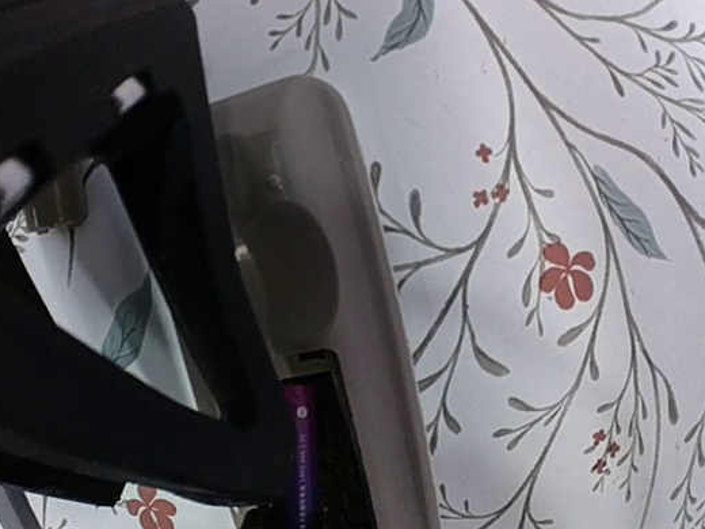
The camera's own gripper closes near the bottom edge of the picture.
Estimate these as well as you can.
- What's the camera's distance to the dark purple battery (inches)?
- 3.3 inches
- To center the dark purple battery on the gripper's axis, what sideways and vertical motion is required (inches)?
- right: 0.0 inches, up: 0.4 inches
